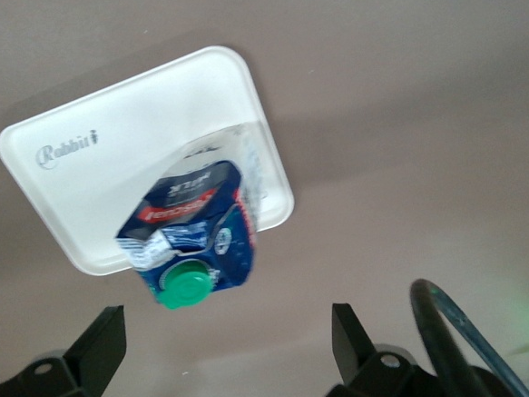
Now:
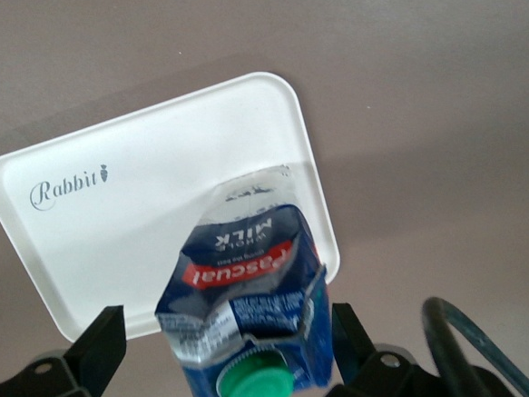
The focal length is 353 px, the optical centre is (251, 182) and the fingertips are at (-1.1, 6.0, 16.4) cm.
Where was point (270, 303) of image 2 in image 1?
[186, 229]
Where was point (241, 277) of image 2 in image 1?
[179, 214]
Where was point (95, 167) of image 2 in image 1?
[87, 132]
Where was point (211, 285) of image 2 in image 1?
[159, 220]
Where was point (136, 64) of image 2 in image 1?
[110, 43]
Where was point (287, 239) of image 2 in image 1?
[212, 187]
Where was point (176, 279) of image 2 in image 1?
[134, 217]
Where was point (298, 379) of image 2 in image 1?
[215, 279]
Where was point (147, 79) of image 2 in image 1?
[121, 56]
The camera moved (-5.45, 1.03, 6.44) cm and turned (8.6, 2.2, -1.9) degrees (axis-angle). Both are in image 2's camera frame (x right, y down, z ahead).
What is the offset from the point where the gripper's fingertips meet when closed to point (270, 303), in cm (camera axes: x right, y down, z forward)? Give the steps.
In image 1: (186, 229)
Lens distortion: small
With the camera's turn undone = (186, 229) rotated by (-8.6, -2.2, 1.9) degrees = (167, 283)
Parallax in x = 167 - 270 = -103 px
Pixels from centre = 167 - 251 = -84 px
Depth = (focal length * move right - pixels from centre * move ahead) / parallax = (353 * (-5.45) - (-84) * 6.44) / (-103) = (-1923.85 - (-540.96)) / (-103) = -1382.89 / (-103) = 13.4 cm
Right of the camera = (x - centre x) * depth / focal length = (270 - 251) * 13.4 / 353 = 0.7 cm
Down from the camera = (y - centre y) * depth / focal length = (303 - 182) * 13.4 / 353 = 4.6 cm
Offset = (right, down, depth) - fingertips = (0.7, 4.6, 13.4) - (-1.1, 6.0, 16.4) = (1.8, -1.4, -3.0) cm
Between the fingers? maybe
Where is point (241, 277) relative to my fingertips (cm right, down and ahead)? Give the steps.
In image 1: (179, 214)
Lens distortion: small
With the camera's turn undone = (179, 214) rotated by (-8.6, -2.2, 1.9) degrees = (161, 266)
Parallax in x = 161 - 241 = -80 px
Pixels from centre = 161 - 251 = -90 px
Depth = (focal length * move right - pixels from centre * move ahead) / parallax = (353 * (-5.45) - (-90) * 6.44) / (-80) = (-1923.85 - (-579.6)) / (-80) = -1344.25 / (-80) = 16.8 cm
Right of the camera = (x - centre x) * depth / focal length = (241 - 251) * 16.8 / 353 = -0.5 cm
Down from the camera = (y - centre y) * depth / focal length = (277 - 182) * 16.8 / 353 = 4.5 cm
Offset = (right, down, depth) - fingertips = (-0.5, 4.5, 16.8) - (-1.1, 6.0, 16.4) = (0.6, -1.5, 0.4) cm
Between the fingers? maybe
